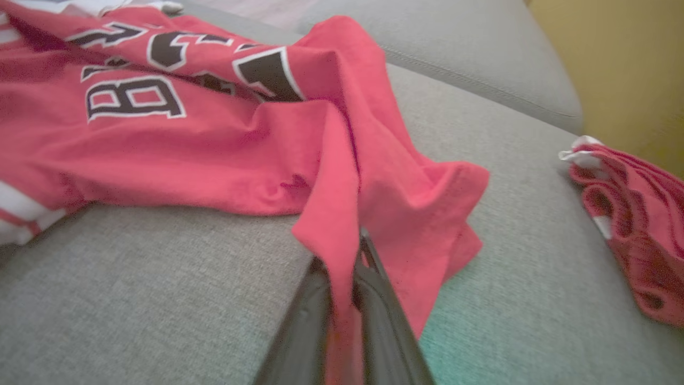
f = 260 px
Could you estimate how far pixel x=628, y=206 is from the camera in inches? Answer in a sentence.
Pixel x=628, y=206 sits about 6.3 inches away.
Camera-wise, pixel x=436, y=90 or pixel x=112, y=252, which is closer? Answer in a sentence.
It looks like pixel x=112, y=252 is nearer.
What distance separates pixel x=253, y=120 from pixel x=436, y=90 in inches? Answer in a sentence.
That's roughly 8.3 inches.
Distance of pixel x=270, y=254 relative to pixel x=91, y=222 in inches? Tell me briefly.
Just about 3.4 inches.
